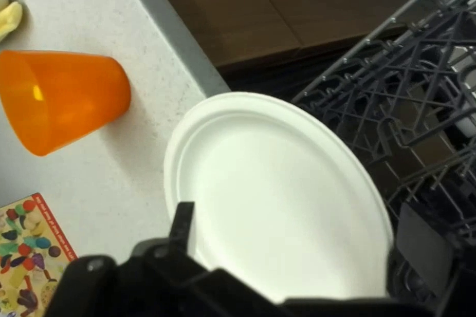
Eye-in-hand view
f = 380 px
Q: would the orange cup at pixel (66, 99) be more than 20 cm across
Answer yes or no.
A: No
Q: Next: overall length of the orange cup at pixel (66, 99). (Unit: cm)
A: 9.7 cm
Q: Say how far the orange cup at pixel (66, 99) is from the food-set box at pixel (8, 269). (Unit: cm)
A: 31.8 cm
Q: Find which of the orange cup at pixel (66, 99) and the food-set box at pixel (8, 269) lies farther from the camera.
A: The food-set box
